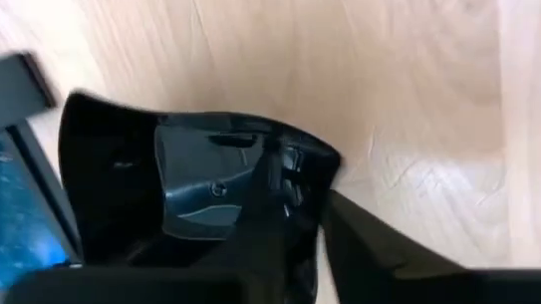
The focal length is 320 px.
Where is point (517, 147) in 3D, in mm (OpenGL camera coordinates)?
(86, 2, -112)

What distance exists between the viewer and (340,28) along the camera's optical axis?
0.107 m

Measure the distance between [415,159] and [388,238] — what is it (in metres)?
0.059

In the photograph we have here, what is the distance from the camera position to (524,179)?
0.115 metres

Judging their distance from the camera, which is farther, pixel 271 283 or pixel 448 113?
pixel 448 113

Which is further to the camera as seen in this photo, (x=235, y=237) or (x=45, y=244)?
(x=45, y=244)

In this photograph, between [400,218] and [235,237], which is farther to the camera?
[400,218]

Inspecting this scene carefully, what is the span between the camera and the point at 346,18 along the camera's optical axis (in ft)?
0.348

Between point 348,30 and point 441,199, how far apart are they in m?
0.073

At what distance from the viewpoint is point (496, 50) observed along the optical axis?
10.3cm

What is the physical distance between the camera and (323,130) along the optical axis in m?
0.120

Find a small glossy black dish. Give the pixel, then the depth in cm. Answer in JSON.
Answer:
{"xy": [188, 185], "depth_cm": 12.2}

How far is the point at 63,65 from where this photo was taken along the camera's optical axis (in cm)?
12.8

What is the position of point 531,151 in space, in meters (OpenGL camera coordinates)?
(0.091, 0.000, -0.112)

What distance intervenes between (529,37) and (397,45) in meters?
0.040

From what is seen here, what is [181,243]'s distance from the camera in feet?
0.423

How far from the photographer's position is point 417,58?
10.7 cm

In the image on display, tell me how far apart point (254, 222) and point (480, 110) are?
8.7cm
